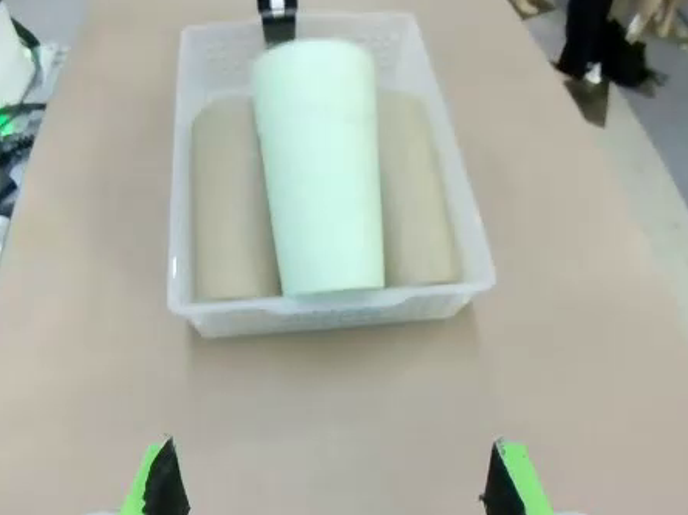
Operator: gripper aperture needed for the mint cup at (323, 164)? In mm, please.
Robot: about 72 millimeters
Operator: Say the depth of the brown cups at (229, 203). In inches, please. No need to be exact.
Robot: about 15 inches
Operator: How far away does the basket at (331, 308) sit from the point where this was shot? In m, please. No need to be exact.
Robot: about 0.35 meters
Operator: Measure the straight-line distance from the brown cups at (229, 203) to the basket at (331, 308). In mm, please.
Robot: about 100 millimeters
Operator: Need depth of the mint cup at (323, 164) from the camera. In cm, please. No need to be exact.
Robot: about 32 centimeters
